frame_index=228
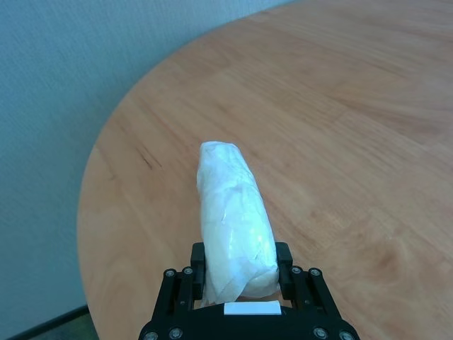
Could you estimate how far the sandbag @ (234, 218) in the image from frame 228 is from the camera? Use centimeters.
Maybe 16.5 centimetres.
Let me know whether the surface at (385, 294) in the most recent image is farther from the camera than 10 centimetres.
yes
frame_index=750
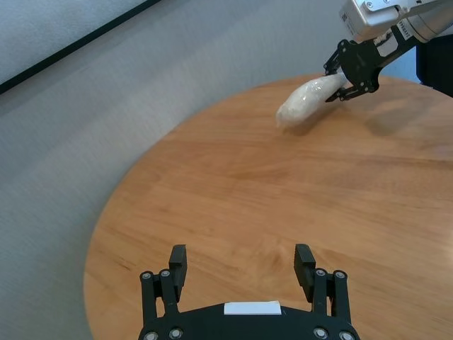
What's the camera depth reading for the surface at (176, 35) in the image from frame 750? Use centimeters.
The camera is 59.6 centimetres from the surface at (176, 35) in the image from frame 750.
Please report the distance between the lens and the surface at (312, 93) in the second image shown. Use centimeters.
42.8 centimetres or so.
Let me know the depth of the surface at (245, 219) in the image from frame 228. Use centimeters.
It's about 16.4 centimetres away.
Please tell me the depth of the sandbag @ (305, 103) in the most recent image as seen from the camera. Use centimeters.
42.4 centimetres or so.
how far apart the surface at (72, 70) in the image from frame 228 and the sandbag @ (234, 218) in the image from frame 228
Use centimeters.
The distance is about 40.0 centimetres.
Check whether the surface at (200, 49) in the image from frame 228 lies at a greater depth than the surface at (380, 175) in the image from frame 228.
yes
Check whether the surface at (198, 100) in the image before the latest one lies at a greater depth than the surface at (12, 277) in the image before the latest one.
no
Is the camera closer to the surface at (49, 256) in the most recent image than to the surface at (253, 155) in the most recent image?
no
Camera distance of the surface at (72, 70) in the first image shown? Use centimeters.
It's about 42.5 centimetres away.
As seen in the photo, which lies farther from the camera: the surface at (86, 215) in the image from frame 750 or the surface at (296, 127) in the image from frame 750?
The more distant is the surface at (86, 215) in the image from frame 750.
